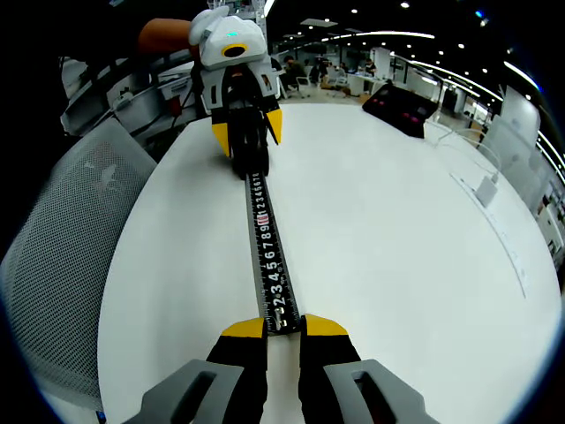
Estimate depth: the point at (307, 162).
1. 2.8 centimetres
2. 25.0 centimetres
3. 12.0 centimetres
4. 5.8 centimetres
2

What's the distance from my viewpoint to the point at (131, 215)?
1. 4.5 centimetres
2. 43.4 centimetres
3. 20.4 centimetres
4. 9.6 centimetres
3

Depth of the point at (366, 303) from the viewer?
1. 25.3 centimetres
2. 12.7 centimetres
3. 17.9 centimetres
2

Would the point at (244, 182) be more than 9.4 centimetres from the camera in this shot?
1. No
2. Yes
2

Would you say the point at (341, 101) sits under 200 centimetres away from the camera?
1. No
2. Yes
1

